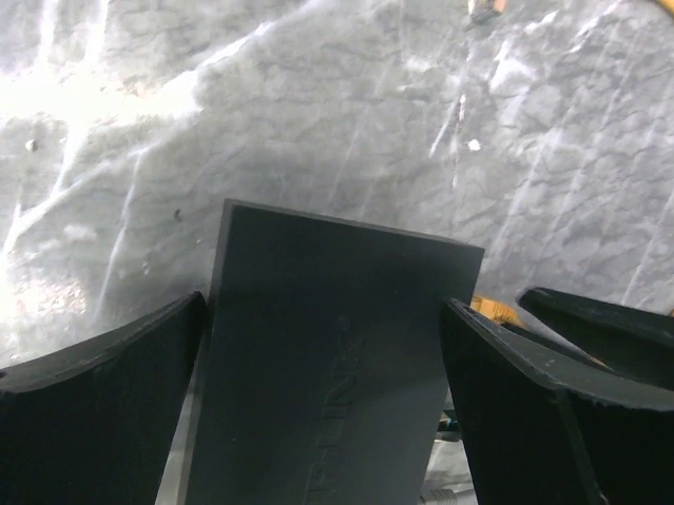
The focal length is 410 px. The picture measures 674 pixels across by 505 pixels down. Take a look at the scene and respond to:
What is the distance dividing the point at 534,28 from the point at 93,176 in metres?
0.188

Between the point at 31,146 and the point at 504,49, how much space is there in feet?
0.600

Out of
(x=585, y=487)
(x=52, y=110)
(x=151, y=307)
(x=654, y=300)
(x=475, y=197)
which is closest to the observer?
(x=585, y=487)

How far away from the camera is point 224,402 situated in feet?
0.436

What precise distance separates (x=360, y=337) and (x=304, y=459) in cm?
4.8

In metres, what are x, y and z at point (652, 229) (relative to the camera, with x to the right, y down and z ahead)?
(0.182, -0.013, 0.235)

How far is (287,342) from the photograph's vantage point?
137 millimetres

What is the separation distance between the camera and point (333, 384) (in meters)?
0.146

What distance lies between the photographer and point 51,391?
71 millimetres

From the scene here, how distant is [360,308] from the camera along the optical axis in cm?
14.5

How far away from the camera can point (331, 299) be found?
14.0cm

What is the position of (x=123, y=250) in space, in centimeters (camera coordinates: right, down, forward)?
(-7.3, -0.1, 14.1)

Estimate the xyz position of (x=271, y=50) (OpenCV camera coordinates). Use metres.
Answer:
(-0.023, -0.071, 0.144)

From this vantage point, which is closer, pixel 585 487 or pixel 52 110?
pixel 585 487

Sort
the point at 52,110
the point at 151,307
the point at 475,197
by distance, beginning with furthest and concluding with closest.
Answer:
the point at 475,197 > the point at 151,307 > the point at 52,110

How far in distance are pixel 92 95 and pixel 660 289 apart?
30.8 cm

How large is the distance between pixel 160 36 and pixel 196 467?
0.140 m

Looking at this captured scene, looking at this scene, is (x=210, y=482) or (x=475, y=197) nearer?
(x=210, y=482)

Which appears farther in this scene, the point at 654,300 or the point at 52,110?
the point at 654,300

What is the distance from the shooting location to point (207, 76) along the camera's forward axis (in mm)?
139

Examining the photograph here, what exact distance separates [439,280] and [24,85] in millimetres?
149

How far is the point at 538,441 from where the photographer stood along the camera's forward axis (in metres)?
0.074

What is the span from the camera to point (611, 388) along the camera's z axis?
0.070 metres
